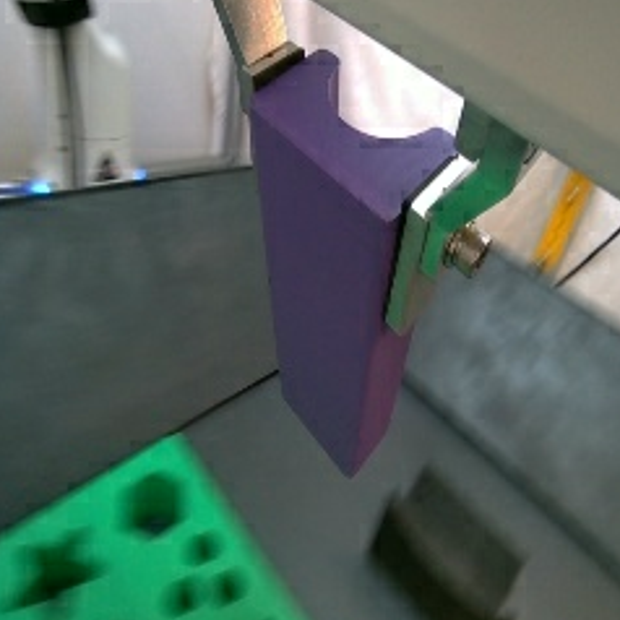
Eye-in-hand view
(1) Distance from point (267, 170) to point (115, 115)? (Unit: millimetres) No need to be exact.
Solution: My estimate is 518 mm.
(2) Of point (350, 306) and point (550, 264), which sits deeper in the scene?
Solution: The more distant is point (550, 264).
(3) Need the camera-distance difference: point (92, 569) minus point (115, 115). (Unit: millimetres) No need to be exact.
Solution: Approximately -262 mm.
